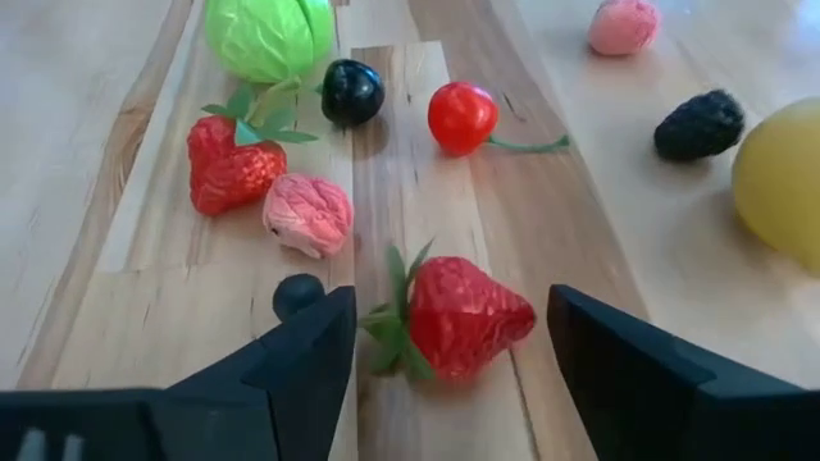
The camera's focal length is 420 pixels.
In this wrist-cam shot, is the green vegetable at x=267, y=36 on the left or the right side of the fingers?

Left.

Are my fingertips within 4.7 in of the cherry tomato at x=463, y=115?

Yes.

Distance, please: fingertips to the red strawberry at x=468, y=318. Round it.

1 cm.

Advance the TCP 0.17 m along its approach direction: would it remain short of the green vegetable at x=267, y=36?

No.

